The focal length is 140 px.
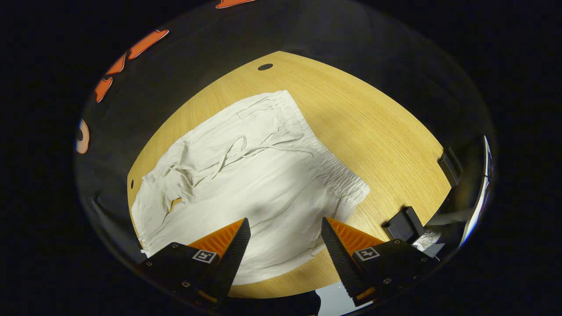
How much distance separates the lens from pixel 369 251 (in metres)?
0.062

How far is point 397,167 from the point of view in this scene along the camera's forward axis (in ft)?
0.579

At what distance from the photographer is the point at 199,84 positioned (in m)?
0.387

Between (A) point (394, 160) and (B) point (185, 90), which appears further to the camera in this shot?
(B) point (185, 90)

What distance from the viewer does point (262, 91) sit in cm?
31.2

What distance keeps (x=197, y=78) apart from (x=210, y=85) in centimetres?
6.8

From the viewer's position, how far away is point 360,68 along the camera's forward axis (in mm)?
449

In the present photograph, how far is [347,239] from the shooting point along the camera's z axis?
9.0cm

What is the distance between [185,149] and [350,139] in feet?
1.134

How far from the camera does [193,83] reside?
0.365 m

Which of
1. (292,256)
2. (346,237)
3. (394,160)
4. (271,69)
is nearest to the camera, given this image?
(346,237)

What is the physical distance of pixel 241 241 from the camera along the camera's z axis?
0.363ft

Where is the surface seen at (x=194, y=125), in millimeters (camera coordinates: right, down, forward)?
(-240, -111, 320)

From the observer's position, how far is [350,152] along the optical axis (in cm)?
20.5

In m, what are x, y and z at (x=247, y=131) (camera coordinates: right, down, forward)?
(-0.066, -0.067, 0.259)

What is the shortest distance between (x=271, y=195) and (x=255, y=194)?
0.96 inches

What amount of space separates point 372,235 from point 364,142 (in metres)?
0.168

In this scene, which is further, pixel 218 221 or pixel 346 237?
pixel 218 221

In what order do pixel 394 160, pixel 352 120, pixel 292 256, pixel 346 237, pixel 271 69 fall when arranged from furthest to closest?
pixel 271 69 > pixel 352 120 > pixel 394 160 > pixel 292 256 > pixel 346 237

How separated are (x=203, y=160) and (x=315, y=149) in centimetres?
21.6

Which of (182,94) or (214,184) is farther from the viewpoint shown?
(182,94)

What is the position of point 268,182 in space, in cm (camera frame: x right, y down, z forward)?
(-2.0, 3.5, 20.3)

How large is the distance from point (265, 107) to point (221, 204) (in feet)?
0.742
